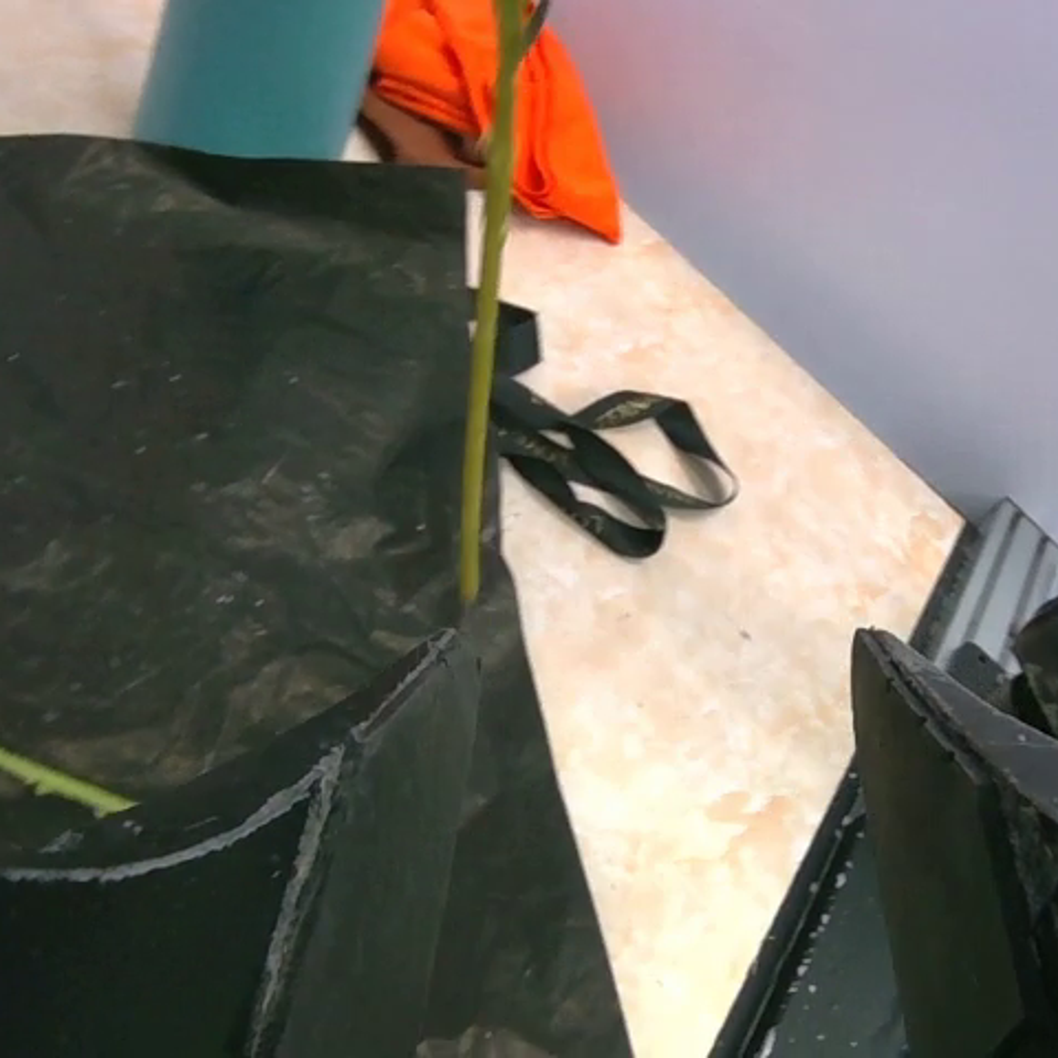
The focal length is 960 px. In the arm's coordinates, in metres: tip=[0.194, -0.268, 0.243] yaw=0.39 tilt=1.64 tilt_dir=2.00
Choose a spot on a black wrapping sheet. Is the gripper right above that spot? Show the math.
Black wrapping sheet: pixel (104, 358)
Going straight down, the gripper lands at: (298, 1052)
Error right in the picture ≈ -0.151 m
Error up in the picture ≈ 0.243 m
Picture right, in the arm's axes = (cos(yaw), sin(yaw)) = (cos(0.39), sin(0.39)) = (0.925, 0.380)
Picture up, in the arm's axes = (-sin(yaw), cos(yaw)) = (-0.380, 0.925)
Move = error right × picture right + error up × picture up = -0.151 × (0.925, 0.380) + 0.243 × (-0.380, 0.925) = (-0.232, 0.167) m
Target = tip + move = (0.194, -0.268) + (-0.232, 0.167) = (-0.038, -0.101) m
Length of the move = √((-0.232)² + 0.167²) = 0.286 m
Lined up (within 0.02 m)? 0.286 ≥ 0.02, so no
